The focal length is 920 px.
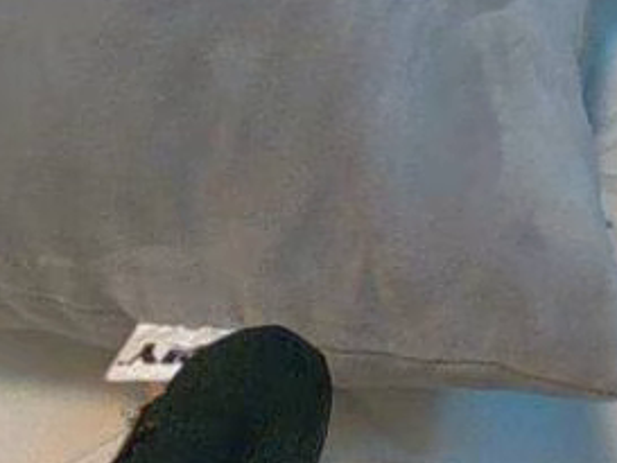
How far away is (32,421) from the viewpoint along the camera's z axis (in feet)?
0.935

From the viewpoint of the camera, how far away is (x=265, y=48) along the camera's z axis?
0.551ft

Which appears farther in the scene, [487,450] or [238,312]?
[487,450]

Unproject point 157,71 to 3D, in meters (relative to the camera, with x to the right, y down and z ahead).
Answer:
(-0.026, -0.028, 0.174)

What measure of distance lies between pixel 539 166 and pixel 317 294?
47 mm

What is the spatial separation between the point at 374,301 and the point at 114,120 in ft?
0.190

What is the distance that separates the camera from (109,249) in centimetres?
18.8

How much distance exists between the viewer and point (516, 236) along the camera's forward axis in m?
0.161

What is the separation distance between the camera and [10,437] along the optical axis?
283 millimetres

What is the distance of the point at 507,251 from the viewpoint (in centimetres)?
16.2

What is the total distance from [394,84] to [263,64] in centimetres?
2.3

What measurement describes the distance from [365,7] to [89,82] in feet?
0.172

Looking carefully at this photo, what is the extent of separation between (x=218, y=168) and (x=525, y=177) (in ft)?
0.182

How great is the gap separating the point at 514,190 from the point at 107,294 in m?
0.085

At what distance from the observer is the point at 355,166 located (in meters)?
0.165

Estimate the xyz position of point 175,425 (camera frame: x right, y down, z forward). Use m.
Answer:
(-0.011, 0.017, 0.081)

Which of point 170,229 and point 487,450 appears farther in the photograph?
point 487,450

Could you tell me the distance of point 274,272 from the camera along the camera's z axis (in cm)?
17.5

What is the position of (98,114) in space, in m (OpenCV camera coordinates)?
(-0.038, -0.021, 0.180)

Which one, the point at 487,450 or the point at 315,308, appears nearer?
the point at 315,308

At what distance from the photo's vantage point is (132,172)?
18.0cm
